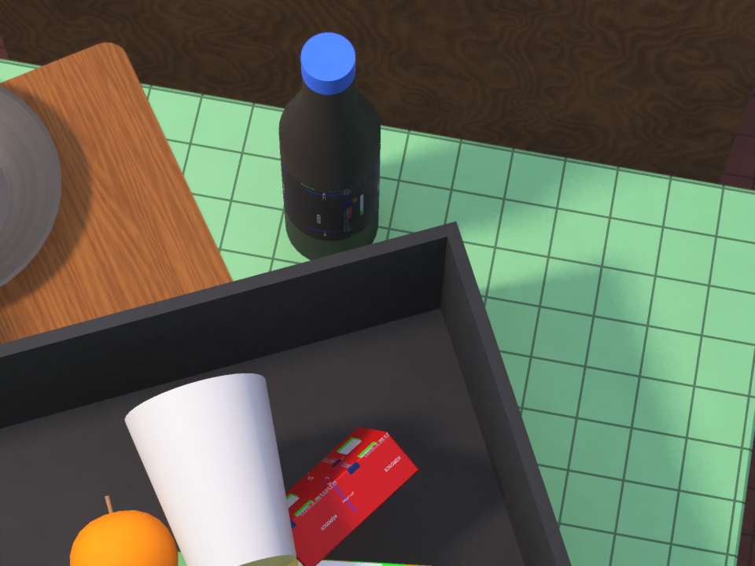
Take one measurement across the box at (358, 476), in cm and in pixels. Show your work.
Physical size ≈ 8.1 cm
Edges: (293, 536), (396, 442)
Size in the image = √((396 - 293)² + (536 - 442)²) = 139 px
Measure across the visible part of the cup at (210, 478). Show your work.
Physical size ≈ 7.1 cm
Edges: (154, 488), (280, 466)
Size in the image = √((280 - 154)² + (488 - 466)²) = 128 px
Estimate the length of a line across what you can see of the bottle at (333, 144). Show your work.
Physical size ≈ 5.8 cm
Edges: (280, 148), (380, 142)
Size in the image = √((380 - 280)² + (148 - 142)²) = 100 px
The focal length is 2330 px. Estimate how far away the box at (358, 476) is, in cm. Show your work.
Distance from the camera = focal length × physical size / size in the image = 2330 × 8.1 / 139 = 135.8 cm
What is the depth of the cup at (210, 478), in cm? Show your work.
Distance from the camera = focal length × physical size / size in the image = 2330 × 7.1 / 128 = 129.2 cm
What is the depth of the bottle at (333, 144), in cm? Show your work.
Distance from the camera = focal length × physical size / size in the image = 2330 × 5.8 / 100 = 135.1 cm
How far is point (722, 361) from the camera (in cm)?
146.5
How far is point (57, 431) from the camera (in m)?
1.440
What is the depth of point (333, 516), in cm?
134.4
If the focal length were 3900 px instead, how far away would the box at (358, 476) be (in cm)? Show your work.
Distance from the camera = focal length × physical size / size in the image = 3900 × 8.1 / 139 = 227.3 cm
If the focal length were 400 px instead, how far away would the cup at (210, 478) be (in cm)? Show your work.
Distance from the camera = focal length × physical size / size in the image = 400 × 7.1 / 128 = 22.2 cm
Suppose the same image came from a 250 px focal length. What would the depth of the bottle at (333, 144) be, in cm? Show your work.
Distance from the camera = focal length × physical size / size in the image = 250 × 5.8 / 100 = 14.5 cm
